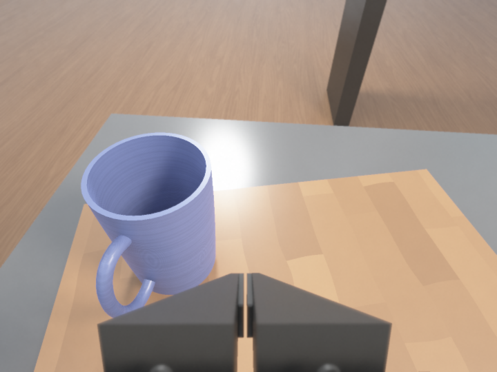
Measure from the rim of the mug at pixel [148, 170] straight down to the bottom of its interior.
120 millimeters.
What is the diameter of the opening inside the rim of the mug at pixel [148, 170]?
85 millimeters.
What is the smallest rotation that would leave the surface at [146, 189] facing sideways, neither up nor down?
3°.
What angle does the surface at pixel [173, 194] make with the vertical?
3°.
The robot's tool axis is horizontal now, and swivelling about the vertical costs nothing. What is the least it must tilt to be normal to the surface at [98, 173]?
1°.
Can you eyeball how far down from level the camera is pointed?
46°.
